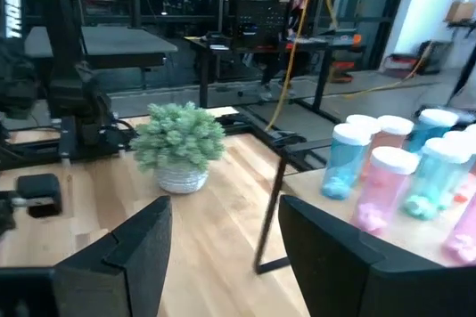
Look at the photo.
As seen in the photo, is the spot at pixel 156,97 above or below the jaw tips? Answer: above
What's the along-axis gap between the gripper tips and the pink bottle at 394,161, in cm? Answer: about 7.7 centimetres
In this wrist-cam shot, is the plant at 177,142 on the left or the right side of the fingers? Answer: left
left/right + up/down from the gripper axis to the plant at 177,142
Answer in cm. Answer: left 4.8 centimetres; down 7.1 centimetres
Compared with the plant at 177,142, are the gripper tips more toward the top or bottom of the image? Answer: bottom
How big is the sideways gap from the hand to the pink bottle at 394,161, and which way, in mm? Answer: right 112 millimetres
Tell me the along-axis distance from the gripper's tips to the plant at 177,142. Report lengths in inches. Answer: about 12.0 inches
